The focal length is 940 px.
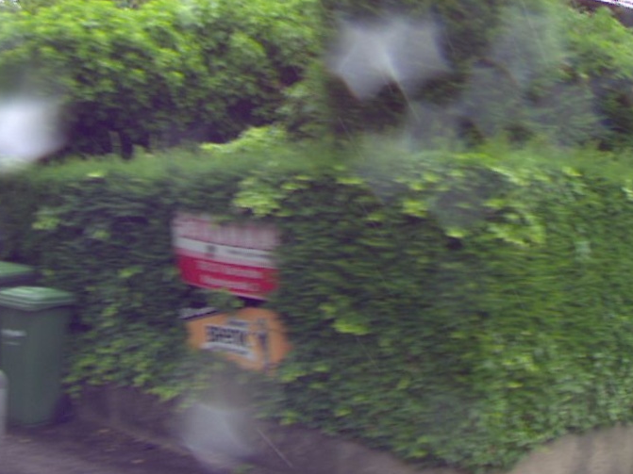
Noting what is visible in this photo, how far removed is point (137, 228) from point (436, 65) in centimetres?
225

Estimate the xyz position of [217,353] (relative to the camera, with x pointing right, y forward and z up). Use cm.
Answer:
(-64, 604, -73)

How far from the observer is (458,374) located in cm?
482

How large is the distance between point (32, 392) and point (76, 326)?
0.76 metres

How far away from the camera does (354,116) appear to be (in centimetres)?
543

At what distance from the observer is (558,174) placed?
5173 mm

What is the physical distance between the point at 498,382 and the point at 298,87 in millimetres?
2539

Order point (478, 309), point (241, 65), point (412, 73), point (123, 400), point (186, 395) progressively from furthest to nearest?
point (241, 65)
point (123, 400)
point (186, 395)
point (412, 73)
point (478, 309)

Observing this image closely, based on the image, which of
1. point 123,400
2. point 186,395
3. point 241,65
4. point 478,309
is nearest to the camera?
point 478,309

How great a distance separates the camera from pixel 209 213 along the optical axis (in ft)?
19.1

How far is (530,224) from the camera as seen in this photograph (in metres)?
4.93

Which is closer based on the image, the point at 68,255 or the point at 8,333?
the point at 8,333

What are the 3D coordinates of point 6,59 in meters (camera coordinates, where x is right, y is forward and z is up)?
(-2.57, 7.52, 1.44)

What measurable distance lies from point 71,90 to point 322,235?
3.15 meters

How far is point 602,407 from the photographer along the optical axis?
5854 millimetres

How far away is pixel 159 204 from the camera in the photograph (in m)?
6.11

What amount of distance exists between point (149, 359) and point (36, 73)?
268cm

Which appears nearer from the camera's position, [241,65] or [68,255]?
[68,255]

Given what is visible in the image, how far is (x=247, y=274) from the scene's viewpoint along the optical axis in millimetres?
5720

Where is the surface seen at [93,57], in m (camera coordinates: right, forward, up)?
(-1.78, 7.38, 1.40)

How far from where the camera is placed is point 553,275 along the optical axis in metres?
5.13

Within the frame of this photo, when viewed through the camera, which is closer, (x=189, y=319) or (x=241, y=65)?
(x=189, y=319)

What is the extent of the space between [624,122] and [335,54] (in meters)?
2.49
